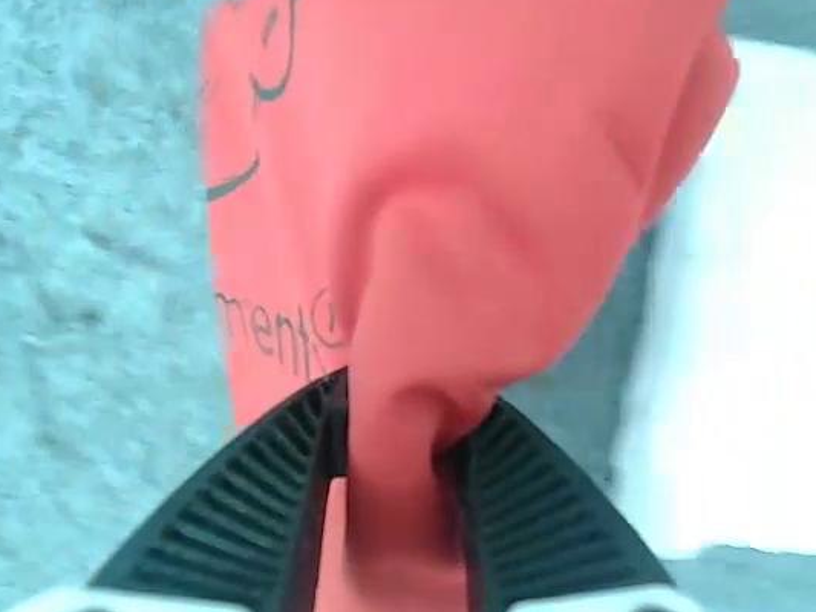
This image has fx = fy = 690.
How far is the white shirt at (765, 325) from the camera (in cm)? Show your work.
Real span ≈ 18.0 cm
Endpoints: (765, 45), (765, 550)
Apparent span = 550 - 45 = 505 px
Depth = focal length * real span / apparent span = 690 * 18.0 / 505 = 24.6 cm
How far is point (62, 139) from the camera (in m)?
0.233
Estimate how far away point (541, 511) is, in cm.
9.6
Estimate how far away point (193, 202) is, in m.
0.238
